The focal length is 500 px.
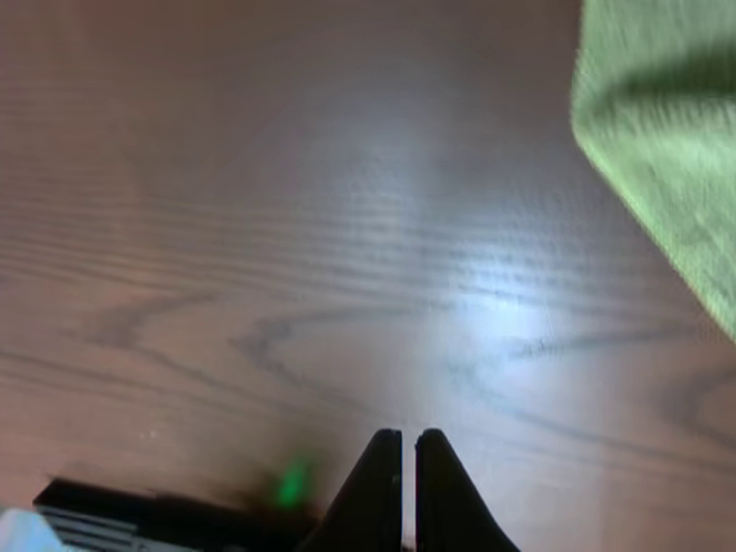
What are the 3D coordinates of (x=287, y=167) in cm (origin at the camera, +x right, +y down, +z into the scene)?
(-3.3, -4.5, 20.9)

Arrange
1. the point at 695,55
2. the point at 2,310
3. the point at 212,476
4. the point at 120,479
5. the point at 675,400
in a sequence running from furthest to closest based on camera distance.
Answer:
the point at 120,479 > the point at 212,476 > the point at 2,310 > the point at 675,400 > the point at 695,55

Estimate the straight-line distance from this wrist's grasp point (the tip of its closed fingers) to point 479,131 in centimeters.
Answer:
12.3

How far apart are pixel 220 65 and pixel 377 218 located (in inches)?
3.32

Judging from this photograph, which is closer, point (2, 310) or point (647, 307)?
point (647, 307)

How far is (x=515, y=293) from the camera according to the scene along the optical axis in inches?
8.12

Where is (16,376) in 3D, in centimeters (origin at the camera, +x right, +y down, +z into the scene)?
(-24.5, 7.0, 36.3)

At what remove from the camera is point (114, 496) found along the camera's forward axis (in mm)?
417

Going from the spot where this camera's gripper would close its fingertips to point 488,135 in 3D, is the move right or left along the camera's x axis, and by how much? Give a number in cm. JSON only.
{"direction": "right", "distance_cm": 3.7}

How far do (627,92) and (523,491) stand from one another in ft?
0.694

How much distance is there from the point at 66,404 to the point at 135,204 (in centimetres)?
19.8

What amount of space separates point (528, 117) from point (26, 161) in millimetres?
236

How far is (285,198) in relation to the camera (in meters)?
0.217

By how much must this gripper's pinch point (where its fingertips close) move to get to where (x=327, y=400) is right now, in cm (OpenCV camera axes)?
(-2.8, 3.5, 18.3)

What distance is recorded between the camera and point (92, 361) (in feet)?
1.066

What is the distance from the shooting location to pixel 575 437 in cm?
23.7

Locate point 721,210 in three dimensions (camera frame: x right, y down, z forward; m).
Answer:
(0.123, -0.023, 0.164)

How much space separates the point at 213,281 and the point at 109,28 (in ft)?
0.381

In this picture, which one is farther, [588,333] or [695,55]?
[588,333]

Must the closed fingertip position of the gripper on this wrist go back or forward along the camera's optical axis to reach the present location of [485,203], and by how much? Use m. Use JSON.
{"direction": "forward", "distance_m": 0.095}

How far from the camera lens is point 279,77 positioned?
0.622 ft

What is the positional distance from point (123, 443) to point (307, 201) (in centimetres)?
26.4

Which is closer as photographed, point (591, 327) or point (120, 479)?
point (591, 327)

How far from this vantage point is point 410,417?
265mm

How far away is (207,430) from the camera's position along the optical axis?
328 mm

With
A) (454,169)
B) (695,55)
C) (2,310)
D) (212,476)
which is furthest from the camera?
(212,476)

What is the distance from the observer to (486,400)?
9.54 inches
